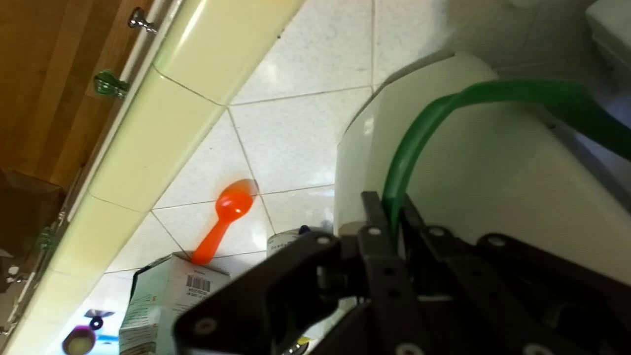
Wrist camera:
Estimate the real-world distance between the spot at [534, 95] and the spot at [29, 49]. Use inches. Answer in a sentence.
From the spot at [534, 95] to the spot at [29, 49] it is 56.6 in.
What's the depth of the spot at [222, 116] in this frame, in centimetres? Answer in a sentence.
The camera is separated from the spot at [222, 116] by 27.6 cm.
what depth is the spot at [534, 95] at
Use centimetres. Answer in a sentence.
From the viewpoint of this photo, the spot at [534, 95] is 17.3 cm away.
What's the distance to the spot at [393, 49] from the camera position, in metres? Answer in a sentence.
In this image, the depth of the spot at [393, 49] is roughly 0.249 m.
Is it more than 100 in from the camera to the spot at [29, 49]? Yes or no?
no
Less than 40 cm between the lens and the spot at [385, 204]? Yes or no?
yes
